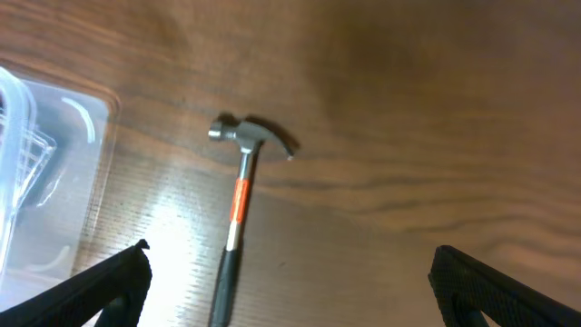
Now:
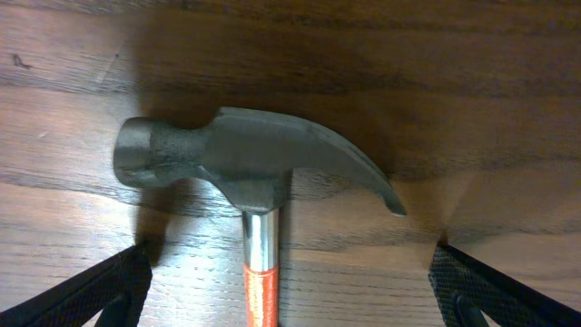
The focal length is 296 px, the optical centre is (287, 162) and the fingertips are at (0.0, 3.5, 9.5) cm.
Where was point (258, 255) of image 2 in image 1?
[243, 172]
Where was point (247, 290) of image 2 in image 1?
[235, 189]
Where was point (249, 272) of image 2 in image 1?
[238, 180]
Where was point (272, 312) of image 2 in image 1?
[244, 203]
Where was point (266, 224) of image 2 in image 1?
[248, 159]
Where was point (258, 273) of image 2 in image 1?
[241, 181]
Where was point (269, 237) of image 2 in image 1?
[248, 165]
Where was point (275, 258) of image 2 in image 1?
[249, 177]
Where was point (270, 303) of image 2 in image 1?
[243, 198]
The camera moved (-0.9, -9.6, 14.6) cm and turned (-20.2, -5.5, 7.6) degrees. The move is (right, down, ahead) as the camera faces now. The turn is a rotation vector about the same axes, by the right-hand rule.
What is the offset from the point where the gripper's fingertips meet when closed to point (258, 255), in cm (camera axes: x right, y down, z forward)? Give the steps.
Match in image 1: (243, 172)
Lens distortion: small
With the camera's turn undone = (243, 172) rotated by (20.2, 5.5, -7.6) degrees = (265, 69)
Shift in y = 69 − 255 = -186 px
Pixels from centre = 69 − 162 = -93 px
Depth = (focal length × move down − pixels from centre × move ahead) / shift = (296 × (-9.6) − (-93) × 14.6) / (-186) = (-2841.6 − (-1357.8)) / (-186) = -1483.8 / (-186) = 8.0 cm
Right of the camera = (x − centre x) × depth / focal length = (258 − 287) × 8.0 / 296 = -0.8 cm
Down from the camera = (y − centre y) × depth / focal length = (255 − 162) × 8.0 / 296 = 2.5 cm
From the fingertips = (right, down, depth) − fingertips = (-0.8, 2.5, 8.0) − (0.0, 3.5, 9.5) = (-0.8, -1.0, -1.5) cm
Between the fingers? maybe
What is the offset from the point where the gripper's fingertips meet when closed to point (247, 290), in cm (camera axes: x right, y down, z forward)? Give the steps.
Match in image 1: (235, 189)
Lens distortion: small
With the camera's turn undone = (235, 189) rotated by (20.2, 5.5, -7.6) degrees = (260, 88)
Shift in y = 88 − 290 = -202 px
Pixels from centre = 88 − 162 = -74 px
Depth = (focal length × move down − pixels from centre × move ahead) / shift = (296 × (-9.6) − (-74) × 14.6) / (-202) = (-2841.6 − (-1080.4)) / (-202) = -1761.2 / (-202) = 8.7 cm
Right of the camera = (x − centre x) × depth / focal length = (247 − 287) × 8.7 / 296 = -1.2 cm
Down from the camera = (y − centre y) × depth / focal length = (290 − 162) × 8.7 / 296 = 3.8 cm
From the fingertips = (right, down, depth) − fingertips = (-1.2, 3.8, 8.7) − (0.0, 3.5, 9.5) = (-1.2, 0.3, -0.8) cm
Between the fingers? yes
